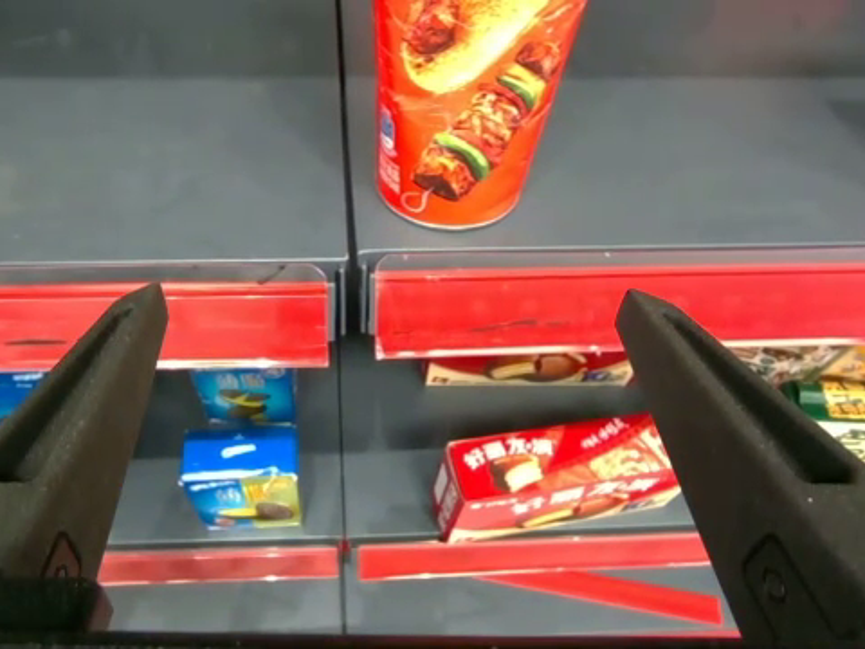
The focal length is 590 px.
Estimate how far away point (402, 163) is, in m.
0.230
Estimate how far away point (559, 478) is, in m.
0.466
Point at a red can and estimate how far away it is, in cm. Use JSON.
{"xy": [465, 109], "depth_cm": 20.4}
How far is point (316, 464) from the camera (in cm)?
55.5
